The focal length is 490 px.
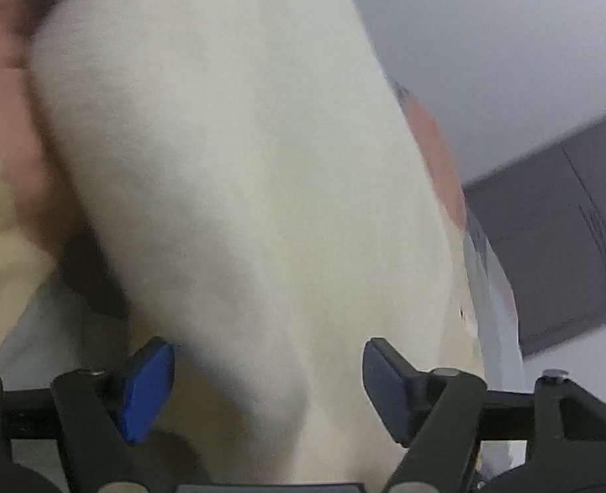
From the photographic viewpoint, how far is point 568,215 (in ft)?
5.426

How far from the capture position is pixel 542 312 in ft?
4.846

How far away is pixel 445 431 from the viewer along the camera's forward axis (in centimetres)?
8.0

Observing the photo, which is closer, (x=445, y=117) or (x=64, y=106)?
(x=64, y=106)

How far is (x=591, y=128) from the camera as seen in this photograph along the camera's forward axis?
70.88 inches

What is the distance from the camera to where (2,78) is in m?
0.178

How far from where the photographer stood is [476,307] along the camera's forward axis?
0.817m

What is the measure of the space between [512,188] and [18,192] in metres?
2.034

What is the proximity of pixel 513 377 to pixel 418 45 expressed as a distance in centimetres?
126.6

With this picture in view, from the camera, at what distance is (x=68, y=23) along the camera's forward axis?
0.189 metres

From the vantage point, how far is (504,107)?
5.906ft

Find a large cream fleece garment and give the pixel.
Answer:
(231, 135)

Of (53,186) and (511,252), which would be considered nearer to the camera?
(53,186)

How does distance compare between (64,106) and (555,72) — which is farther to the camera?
(555,72)

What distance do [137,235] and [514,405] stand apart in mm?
136

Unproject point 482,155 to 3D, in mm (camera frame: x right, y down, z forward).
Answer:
(758, -377, 1955)

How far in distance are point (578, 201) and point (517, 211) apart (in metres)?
0.262

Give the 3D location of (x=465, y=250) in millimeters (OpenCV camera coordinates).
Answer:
(302, 7, 882)
